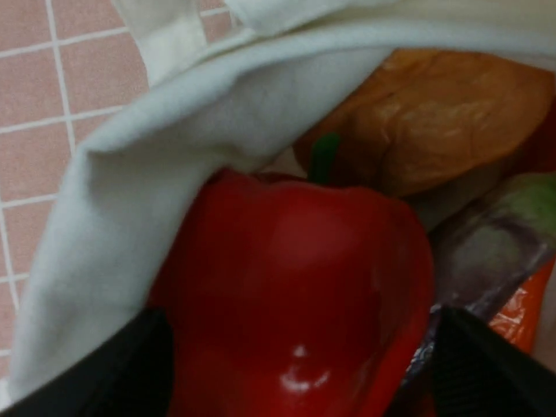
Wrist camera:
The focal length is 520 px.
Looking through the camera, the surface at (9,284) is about 303mm away.
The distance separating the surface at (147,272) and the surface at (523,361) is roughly 84mm.
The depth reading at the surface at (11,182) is 300mm.
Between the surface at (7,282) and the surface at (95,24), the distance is 153mm.
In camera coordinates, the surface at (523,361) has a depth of 88mm.
